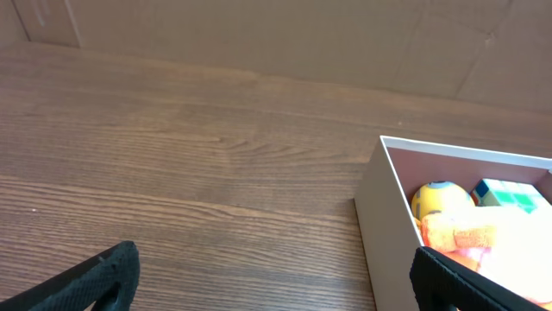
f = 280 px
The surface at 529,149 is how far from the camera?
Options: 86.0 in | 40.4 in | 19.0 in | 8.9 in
19.0 in
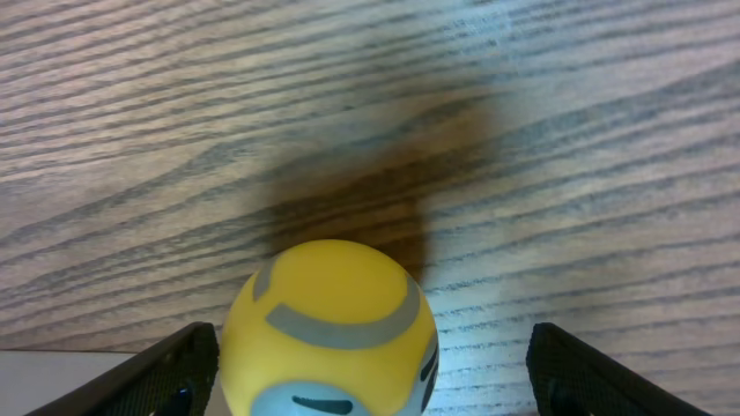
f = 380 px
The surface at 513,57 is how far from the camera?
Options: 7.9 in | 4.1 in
4.1 in
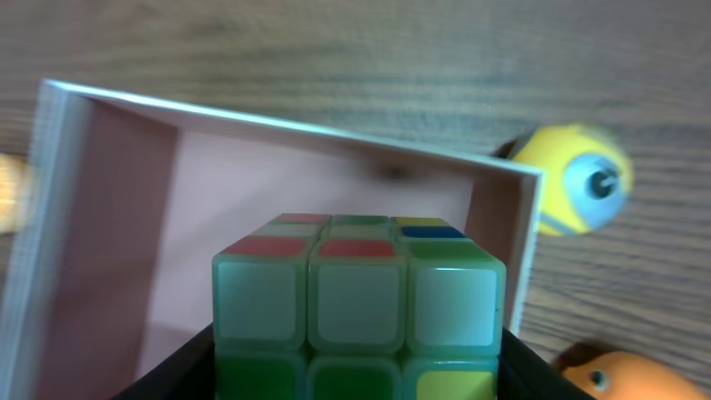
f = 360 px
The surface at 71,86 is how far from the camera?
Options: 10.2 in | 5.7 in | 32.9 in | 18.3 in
5.7 in
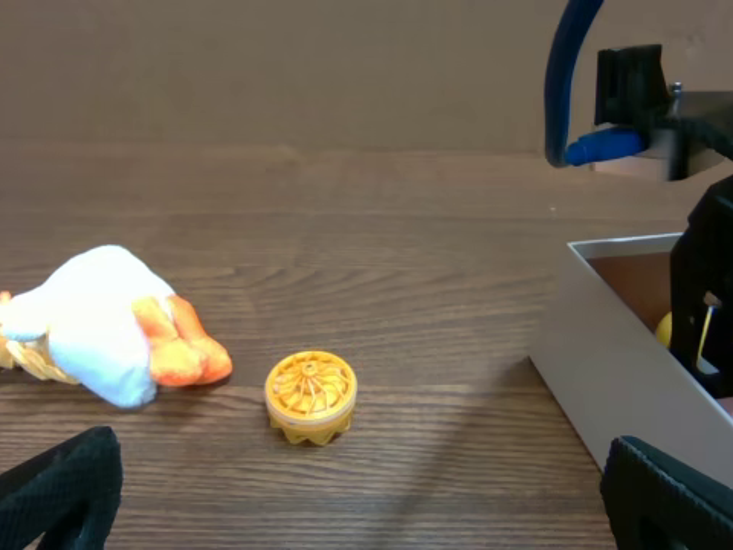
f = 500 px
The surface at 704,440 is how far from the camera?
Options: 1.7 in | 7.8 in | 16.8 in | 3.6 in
7.8 in
